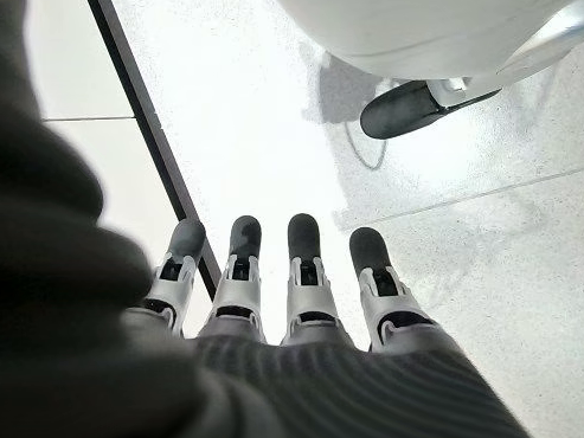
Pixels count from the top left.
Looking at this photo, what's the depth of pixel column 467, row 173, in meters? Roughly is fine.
Estimated at 0.57 meters.
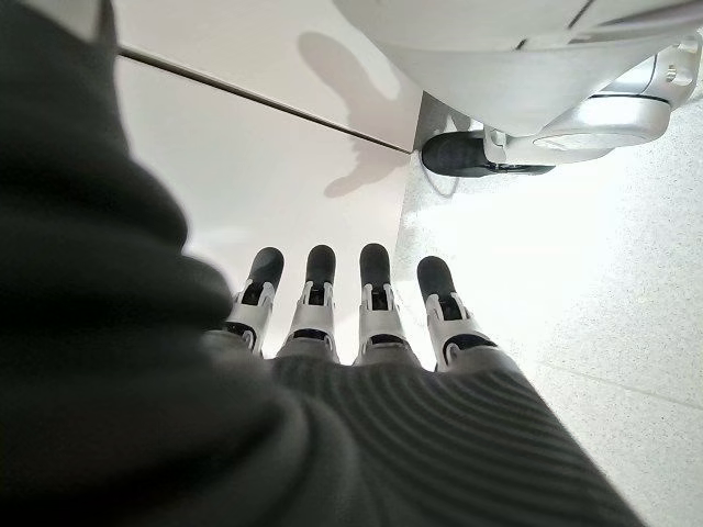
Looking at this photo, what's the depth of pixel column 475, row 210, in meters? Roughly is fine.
Estimated at 0.54 meters.
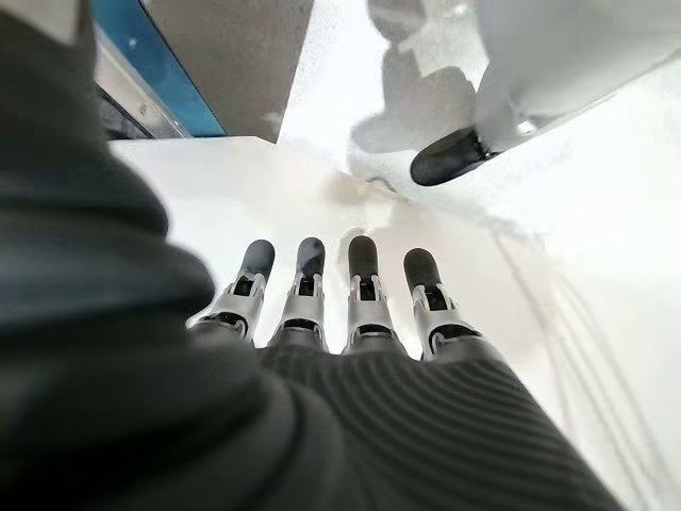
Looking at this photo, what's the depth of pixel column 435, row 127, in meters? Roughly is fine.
Estimated at 0.53 meters.
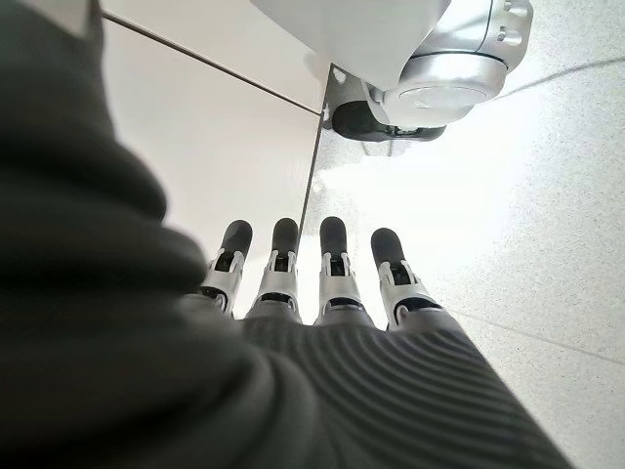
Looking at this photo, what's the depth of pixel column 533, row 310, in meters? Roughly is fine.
Estimated at 0.50 meters.
